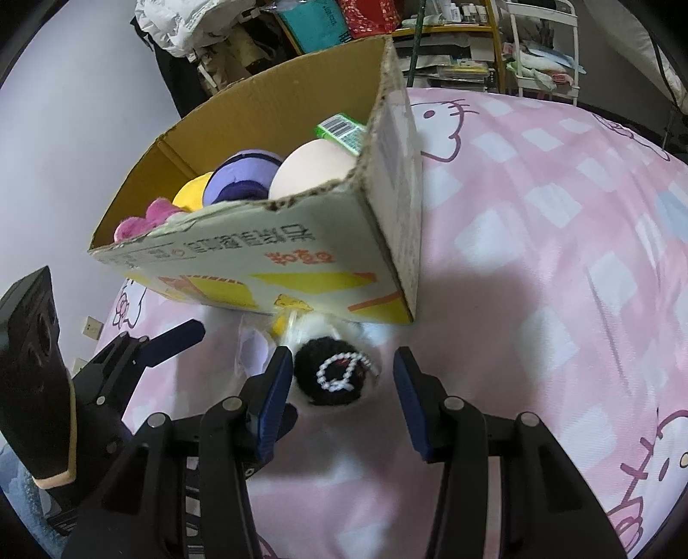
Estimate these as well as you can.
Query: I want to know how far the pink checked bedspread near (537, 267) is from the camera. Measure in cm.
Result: approximately 12.9 cm
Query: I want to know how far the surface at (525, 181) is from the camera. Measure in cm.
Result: approximately 15.3 cm
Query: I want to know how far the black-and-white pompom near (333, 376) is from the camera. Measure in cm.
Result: approximately 11.3 cm
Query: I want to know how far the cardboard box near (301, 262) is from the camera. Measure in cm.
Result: approximately 9.2 cm
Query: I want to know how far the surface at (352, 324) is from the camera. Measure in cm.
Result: approximately 15.2 cm
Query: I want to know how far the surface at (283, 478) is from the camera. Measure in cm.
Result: approximately 13.1 cm
